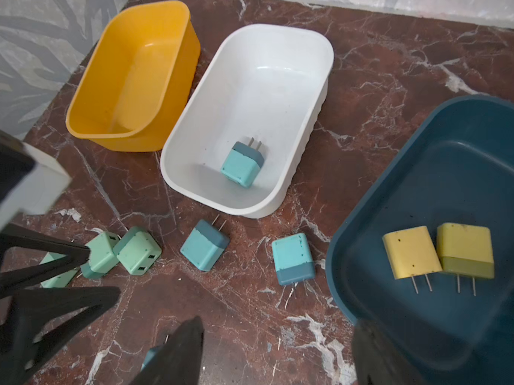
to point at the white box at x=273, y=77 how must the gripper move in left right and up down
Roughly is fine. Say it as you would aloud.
One centimetre left / five centimetres up.

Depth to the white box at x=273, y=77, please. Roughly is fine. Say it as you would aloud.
Forty centimetres.

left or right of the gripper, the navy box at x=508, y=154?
Right.

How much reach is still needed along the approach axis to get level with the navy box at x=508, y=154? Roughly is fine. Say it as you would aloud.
Twenty centimetres.

